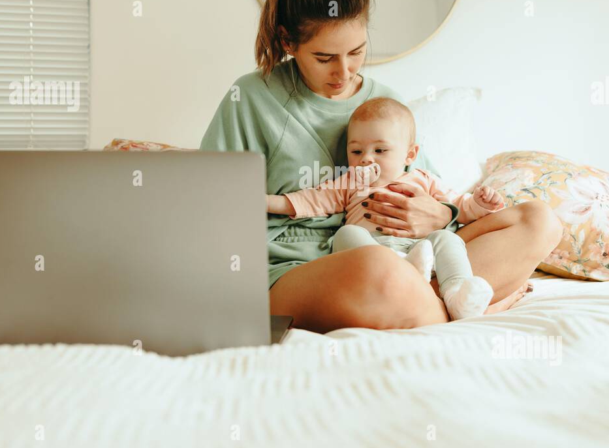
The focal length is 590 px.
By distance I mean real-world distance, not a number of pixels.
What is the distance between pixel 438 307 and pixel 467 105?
1.18 metres

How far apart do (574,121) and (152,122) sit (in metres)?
1.59

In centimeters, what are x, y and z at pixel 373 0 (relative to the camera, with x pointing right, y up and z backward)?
(24, 79, -205)

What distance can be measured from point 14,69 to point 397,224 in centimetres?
153

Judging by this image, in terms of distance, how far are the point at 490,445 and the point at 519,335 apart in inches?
15.1

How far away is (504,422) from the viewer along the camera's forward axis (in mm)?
483

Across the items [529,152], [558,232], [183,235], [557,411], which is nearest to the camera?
[557,411]

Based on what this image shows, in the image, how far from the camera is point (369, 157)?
1.26m

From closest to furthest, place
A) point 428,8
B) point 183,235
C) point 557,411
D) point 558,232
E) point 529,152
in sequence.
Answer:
point 557,411 → point 183,235 → point 558,232 → point 529,152 → point 428,8

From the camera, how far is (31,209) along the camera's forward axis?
0.72 metres

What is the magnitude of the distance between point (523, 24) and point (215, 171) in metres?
1.90

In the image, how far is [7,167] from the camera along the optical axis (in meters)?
0.72

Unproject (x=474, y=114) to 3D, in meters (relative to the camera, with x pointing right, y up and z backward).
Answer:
(0.64, 0.41, -2.17)

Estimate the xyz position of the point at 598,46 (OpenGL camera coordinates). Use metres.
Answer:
(1.16, 0.70, -2.24)

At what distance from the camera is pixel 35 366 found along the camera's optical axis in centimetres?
66

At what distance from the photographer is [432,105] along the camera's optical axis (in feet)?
6.17

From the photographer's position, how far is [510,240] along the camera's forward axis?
3.69 feet

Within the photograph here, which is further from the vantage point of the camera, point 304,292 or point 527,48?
point 527,48

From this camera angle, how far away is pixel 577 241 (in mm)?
1459

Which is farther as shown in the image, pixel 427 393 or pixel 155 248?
pixel 155 248

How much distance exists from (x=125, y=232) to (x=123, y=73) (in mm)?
1468

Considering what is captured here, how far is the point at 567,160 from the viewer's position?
1682 mm

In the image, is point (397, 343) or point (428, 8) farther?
point (428, 8)
